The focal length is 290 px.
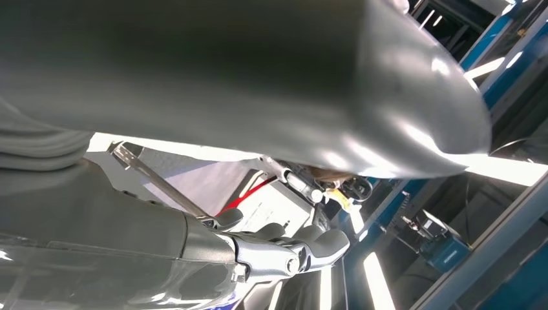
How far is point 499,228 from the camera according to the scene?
2080 mm

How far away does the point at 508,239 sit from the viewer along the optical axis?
2054 mm

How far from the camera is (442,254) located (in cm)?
203.1

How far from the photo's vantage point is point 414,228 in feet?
7.245

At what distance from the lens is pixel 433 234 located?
2.107m
